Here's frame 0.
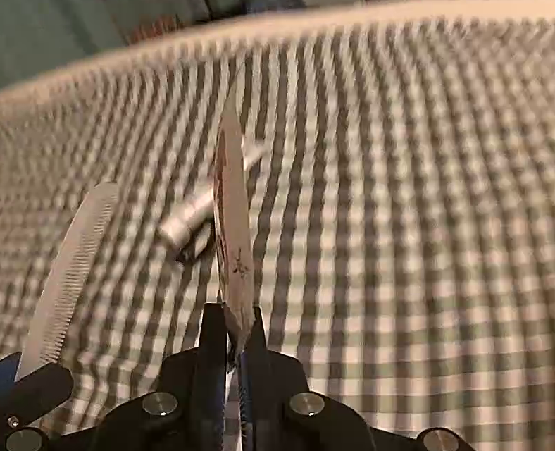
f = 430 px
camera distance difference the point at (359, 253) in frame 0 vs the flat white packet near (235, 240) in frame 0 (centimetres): 16.8
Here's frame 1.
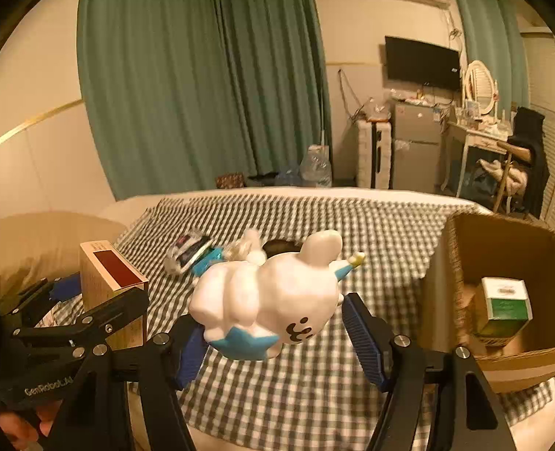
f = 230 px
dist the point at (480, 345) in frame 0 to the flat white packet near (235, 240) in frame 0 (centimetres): 17.8
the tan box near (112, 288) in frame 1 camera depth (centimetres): 10.6
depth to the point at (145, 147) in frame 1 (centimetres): 108.3
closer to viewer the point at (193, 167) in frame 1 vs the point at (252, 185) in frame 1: point at (193, 167) in frame 1
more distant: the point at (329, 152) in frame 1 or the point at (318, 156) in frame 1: point at (329, 152) in frame 1
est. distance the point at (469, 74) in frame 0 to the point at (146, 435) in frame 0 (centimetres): 37.7
